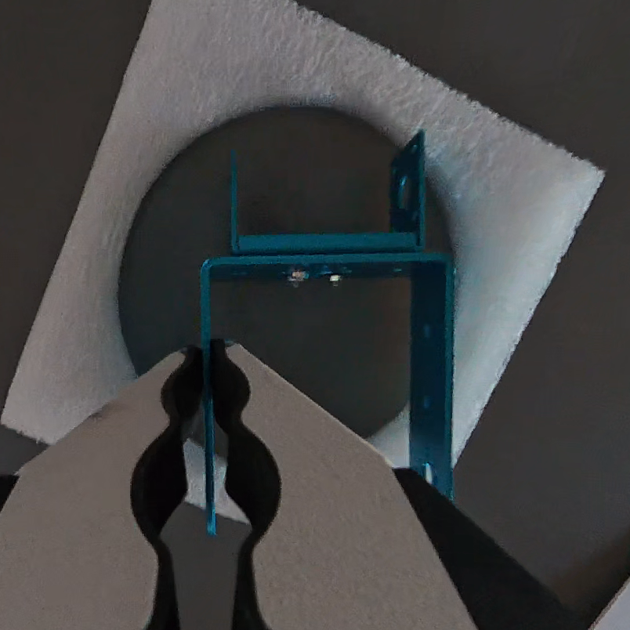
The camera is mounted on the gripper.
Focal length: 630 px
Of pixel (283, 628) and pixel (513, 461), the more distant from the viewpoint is pixel (513, 461).
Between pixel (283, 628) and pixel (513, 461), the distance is 14.0 cm.
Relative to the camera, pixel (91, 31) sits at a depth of 15.6 cm.
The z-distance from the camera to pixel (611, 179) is 19.3 cm.
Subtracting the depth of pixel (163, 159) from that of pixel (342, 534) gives -7.8 cm.
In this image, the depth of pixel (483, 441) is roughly 19.1 cm.
